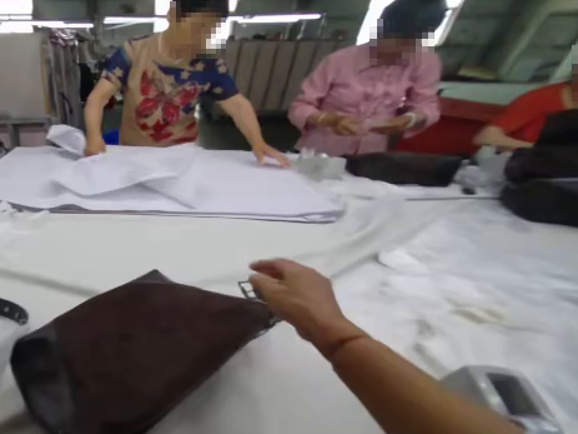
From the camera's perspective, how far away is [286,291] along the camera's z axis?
0.41 meters

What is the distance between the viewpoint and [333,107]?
6.436 ft

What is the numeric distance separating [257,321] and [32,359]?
0.30 m

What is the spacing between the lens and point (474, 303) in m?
0.87

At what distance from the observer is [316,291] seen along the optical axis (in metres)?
0.41

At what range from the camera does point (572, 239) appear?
1341mm

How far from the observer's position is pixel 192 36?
1.37 metres

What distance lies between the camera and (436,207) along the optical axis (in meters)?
1.45

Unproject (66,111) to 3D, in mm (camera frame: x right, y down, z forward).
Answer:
(-1347, -927, 2309)

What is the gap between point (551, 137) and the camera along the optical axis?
67.86 inches

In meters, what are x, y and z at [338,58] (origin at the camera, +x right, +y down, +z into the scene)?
(0.142, -0.799, 1.874)

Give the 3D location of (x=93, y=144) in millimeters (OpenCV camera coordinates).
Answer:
(-687, -373, 1359)

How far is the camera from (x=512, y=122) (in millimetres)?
2323
